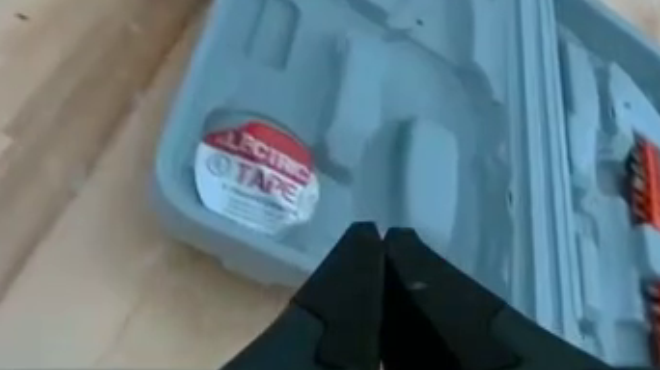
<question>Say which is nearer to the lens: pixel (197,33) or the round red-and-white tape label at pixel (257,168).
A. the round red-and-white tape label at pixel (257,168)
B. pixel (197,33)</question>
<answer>A</answer>
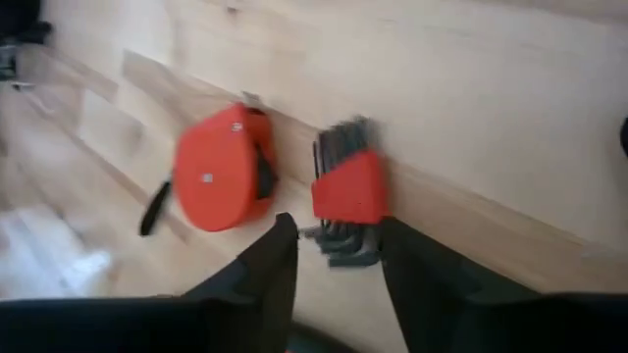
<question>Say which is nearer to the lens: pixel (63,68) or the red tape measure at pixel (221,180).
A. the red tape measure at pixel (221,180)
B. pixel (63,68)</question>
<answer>A</answer>
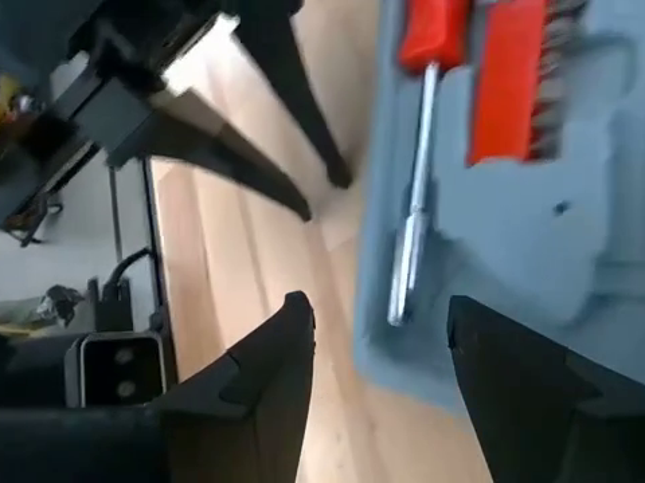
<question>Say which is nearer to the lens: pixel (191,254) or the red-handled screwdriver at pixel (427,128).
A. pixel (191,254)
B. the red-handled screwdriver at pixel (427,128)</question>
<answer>B</answer>
